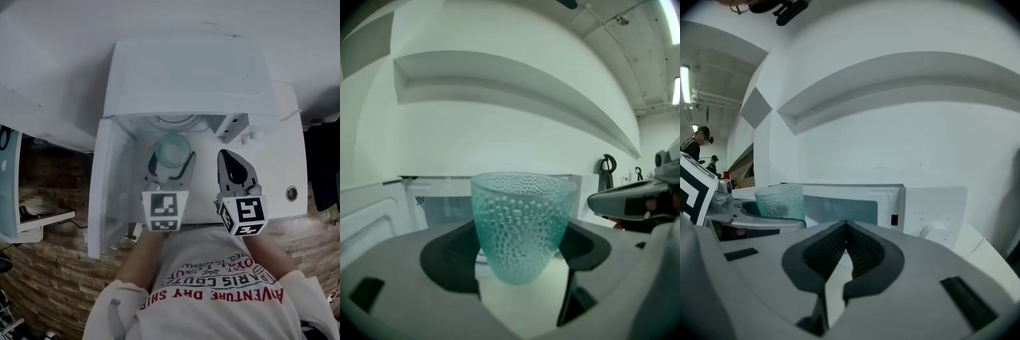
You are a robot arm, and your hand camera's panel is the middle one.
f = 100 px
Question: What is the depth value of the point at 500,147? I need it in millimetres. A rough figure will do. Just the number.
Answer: 457

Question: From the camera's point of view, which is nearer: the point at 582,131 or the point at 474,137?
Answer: point at 474,137

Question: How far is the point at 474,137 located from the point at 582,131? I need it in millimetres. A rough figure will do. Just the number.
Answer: 788

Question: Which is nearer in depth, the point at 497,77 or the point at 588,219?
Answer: point at 588,219

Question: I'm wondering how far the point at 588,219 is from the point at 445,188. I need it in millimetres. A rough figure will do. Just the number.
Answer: 346

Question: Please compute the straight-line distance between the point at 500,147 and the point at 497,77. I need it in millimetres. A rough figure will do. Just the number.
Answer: 367

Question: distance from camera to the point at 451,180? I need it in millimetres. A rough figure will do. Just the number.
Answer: 147

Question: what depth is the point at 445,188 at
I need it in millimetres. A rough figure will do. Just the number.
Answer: 144

